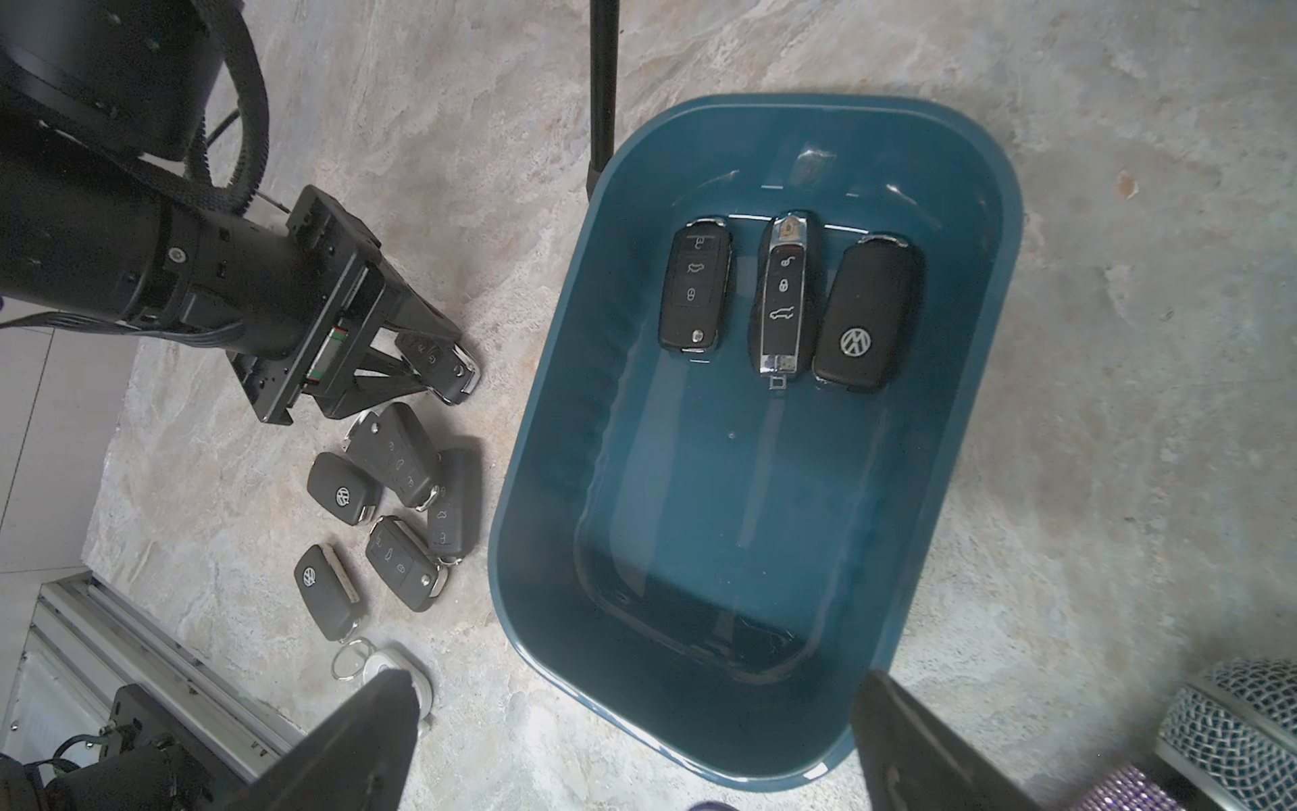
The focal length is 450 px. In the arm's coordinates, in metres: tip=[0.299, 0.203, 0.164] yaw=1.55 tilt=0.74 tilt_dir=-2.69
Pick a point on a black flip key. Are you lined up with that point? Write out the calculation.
Black flip key: pixel (781, 328)
Spot straight below the gripper: (744, 584)
Offset right in the picture ~ 0.025 m
Offset up in the picture ~ 0.116 m
Picture right, in the arm's axes = (cos(yaw), sin(yaw)) = (cos(1.55), sin(1.55)) = (0.021, 1.000)
Picture up, in the arm's axes = (-sin(yaw), cos(yaw)) = (-1.000, 0.021)
Move = offset right * picture right + offset up * picture up = 0.025 * (0.021, 1.000) + 0.116 * (-1.000, 0.021) = (-0.115, 0.027) m
New position = tip + move = (0.299, 0.203) + (-0.115, 0.027) = (0.184, 0.230) m
Length of the move = sqrt((-0.115)**2 + 0.027**2) = 0.118 m
Lined up (within 0.02 m)? 0.118 >= 0.02, so no
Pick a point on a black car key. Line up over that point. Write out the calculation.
Black car key: pixel (696, 285)
Spot straight below the gripper: (744, 584)
Offset right in the picture ~ -0.017 m
Offset up in the picture ~ 0.144 m
Picture right, in the arm's axes = (cos(yaw), sin(yaw)) = (cos(1.55), sin(1.55)) = (0.021, 1.000)
Picture up, in the arm's axes = (-sin(yaw), cos(yaw)) = (-1.000, 0.021)
Move = offset right * picture right + offset up * picture up = -0.017 * (0.021, 1.000) + 0.144 * (-1.000, 0.021) = (-0.144, -0.014) m
New position = tip + move = (0.299, 0.203) + (-0.144, -0.014) = (0.155, 0.189) m
Length of the move = sqrt((-0.144)**2 + (-0.014)**2) = 0.145 m
Lined up to begin with (within 0.02 m)? 0.145 >= 0.02, so no
